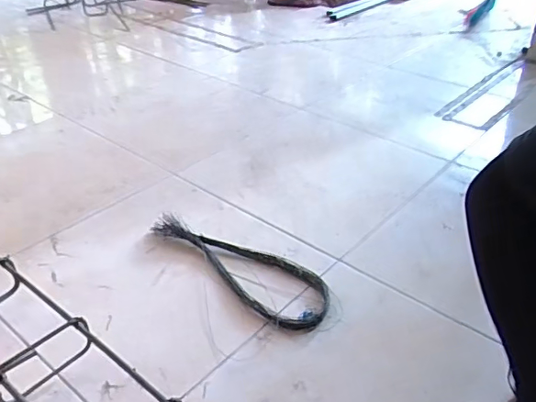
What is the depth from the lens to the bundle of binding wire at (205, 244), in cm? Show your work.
Edge pixels: (151, 227), (326, 314)
True size parallel to the image plane ≈ 36.4 cm
Size in pixels = √((326 − 151)² + (314 − 227)²) = 195 px
Focal length ≈ 510 px
Distance = focal length × true size / size in pixels = 510 × 36.4 / 195 = 95.2 cm
